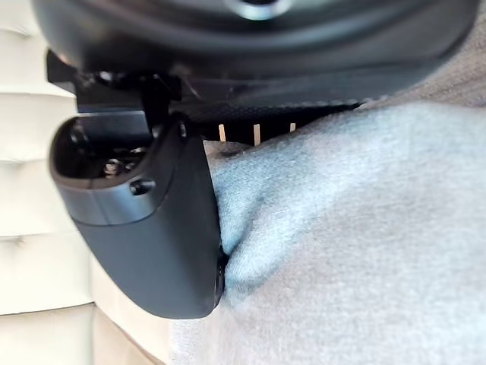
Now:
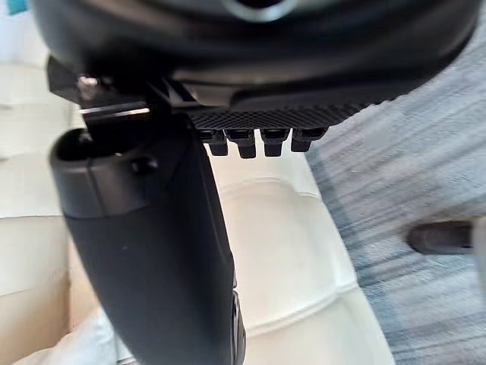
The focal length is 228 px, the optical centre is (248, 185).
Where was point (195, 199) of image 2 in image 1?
on the gripper
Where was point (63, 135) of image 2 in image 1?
on the gripper
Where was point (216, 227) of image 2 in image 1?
on the gripper
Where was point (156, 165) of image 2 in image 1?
on the gripper
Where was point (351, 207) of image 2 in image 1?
hidden
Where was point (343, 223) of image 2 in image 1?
hidden
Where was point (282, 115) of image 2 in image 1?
on the gripper
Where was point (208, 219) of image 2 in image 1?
on the gripper
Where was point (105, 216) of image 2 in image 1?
on the gripper
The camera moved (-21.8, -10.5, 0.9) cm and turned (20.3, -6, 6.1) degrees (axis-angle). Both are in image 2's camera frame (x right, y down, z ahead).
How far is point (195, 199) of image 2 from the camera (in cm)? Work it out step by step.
Same point in image 1: it moves with the camera, so can't triangulate
Depth ≈ 6.0 cm
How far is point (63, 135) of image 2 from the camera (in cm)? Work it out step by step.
Same point in image 1: it moves with the camera, so can't triangulate
Depth ≈ 5.2 cm
